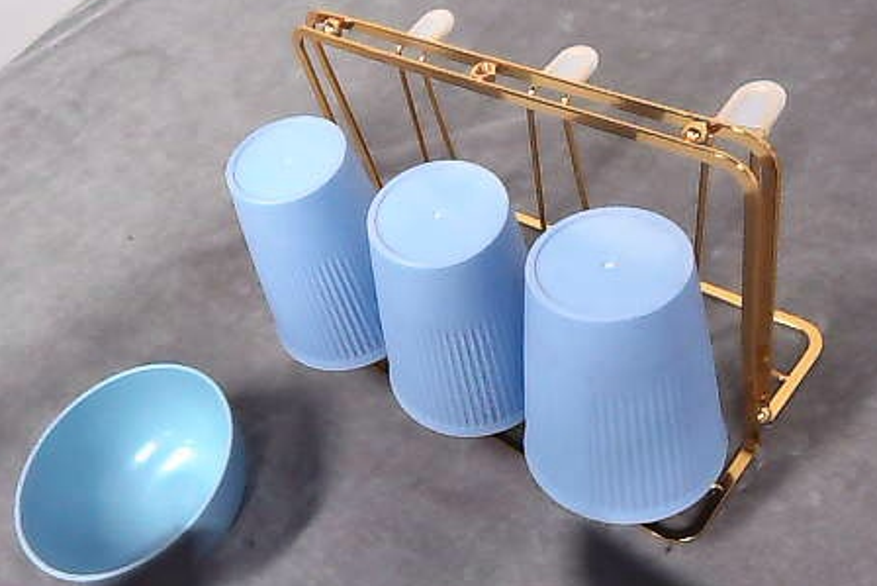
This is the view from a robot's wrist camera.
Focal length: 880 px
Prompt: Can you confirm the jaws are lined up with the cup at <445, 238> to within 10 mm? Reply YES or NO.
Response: NO

